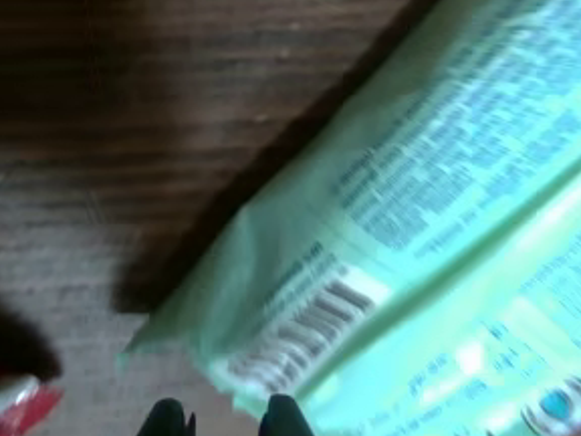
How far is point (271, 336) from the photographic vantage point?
0.348 ft

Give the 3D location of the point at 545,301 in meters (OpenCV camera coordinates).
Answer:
(0.040, 0.013, 0.110)

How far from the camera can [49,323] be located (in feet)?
0.367

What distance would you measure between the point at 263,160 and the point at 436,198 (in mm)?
29

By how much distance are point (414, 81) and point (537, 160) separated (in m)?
0.021

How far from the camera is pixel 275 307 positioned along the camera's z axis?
0.104m

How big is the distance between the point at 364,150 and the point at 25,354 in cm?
6.9

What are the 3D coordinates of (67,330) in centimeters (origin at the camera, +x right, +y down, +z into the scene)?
(-4.0, 2.0, 11.4)

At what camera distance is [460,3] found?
9.8 cm

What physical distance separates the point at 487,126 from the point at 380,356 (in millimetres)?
41

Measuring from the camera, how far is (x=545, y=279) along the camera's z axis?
4.25 inches

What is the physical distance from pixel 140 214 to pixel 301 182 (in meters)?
0.027

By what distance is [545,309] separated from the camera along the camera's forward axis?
4.34 inches

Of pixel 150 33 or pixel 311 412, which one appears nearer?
pixel 150 33

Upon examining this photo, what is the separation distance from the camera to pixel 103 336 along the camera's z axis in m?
0.116

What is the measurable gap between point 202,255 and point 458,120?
0.048 m

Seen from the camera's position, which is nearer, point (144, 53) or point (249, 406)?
point (144, 53)

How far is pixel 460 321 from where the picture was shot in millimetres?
109

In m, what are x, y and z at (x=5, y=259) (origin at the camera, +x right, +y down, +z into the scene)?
(-0.047, 0.007, 0.104)

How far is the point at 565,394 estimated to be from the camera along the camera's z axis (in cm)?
11.9
